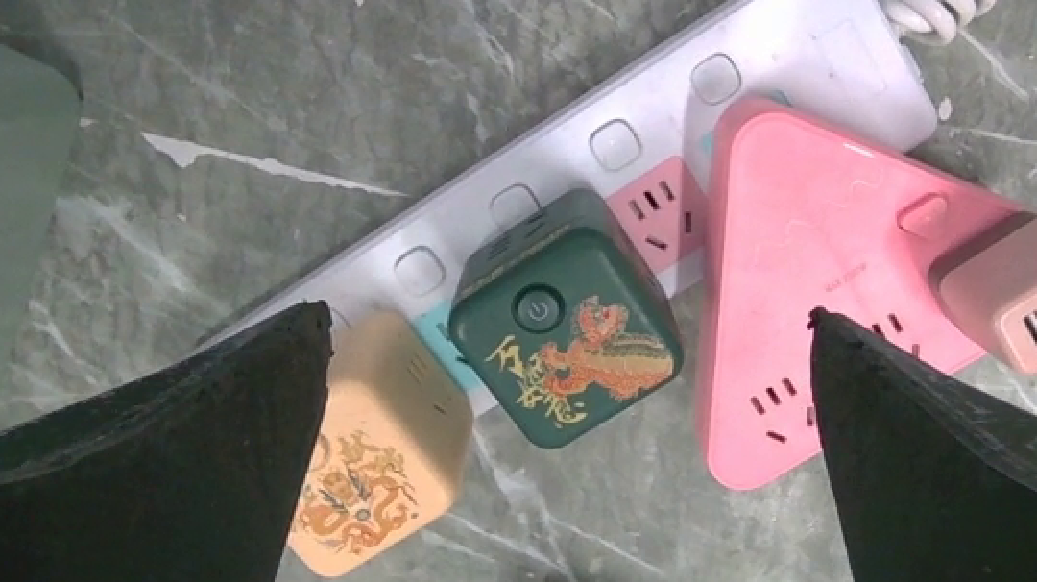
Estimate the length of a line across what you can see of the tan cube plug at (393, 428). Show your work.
Actual size ≈ 7.6 cm
Edge pixels: (362, 563), (416, 335)
Apparent size = sqrt((416 - 362)^2 + (563 - 335)^2) = 234 px
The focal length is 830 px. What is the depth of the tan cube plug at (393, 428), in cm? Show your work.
Depth = focal length * actual size / apparent size = 830 * 7.6 / 234 = 27.0 cm
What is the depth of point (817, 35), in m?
0.28
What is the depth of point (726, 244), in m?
0.27
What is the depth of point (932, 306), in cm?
27.9
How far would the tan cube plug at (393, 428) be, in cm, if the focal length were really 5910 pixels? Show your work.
Depth = focal length * actual size / apparent size = 5910 * 7.6 / 234 = 191.9 cm
